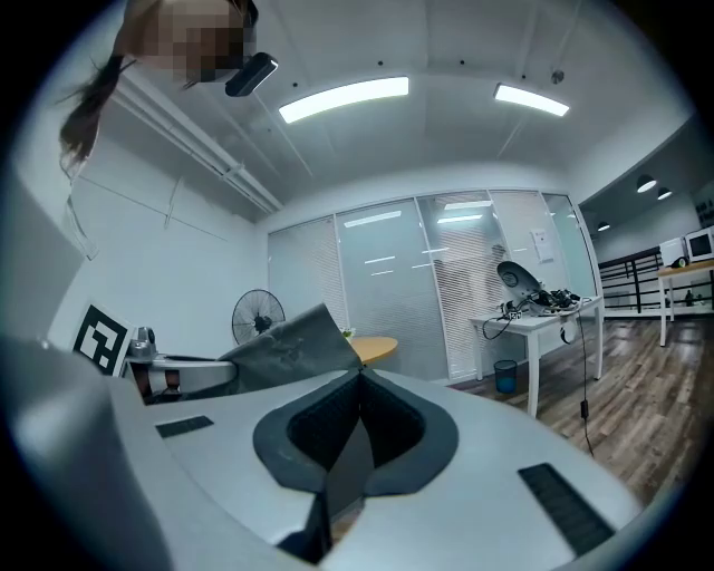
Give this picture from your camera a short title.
Fisheye view of a bright workspace

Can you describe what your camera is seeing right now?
I'm looking through a fisheye lens into a bright indoor workspace with my gripper filling the lower part of the view. Beyond it are a standing fan, a round wooden table, a row of glass panels and a white table piled with dark equipment and cables. Part of a person's head, with the face blurred, shows at the top left.

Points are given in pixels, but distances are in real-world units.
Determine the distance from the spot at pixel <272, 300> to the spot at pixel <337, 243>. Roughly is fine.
roughly 4 feet

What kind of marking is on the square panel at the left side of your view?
A black-and-white blocky fiducial marker

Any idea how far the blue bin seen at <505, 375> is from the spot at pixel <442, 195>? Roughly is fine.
roughly 7 feet

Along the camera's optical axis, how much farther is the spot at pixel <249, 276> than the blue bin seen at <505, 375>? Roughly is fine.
roughly 3 feet

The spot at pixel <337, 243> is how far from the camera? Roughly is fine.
roughly 7 feet

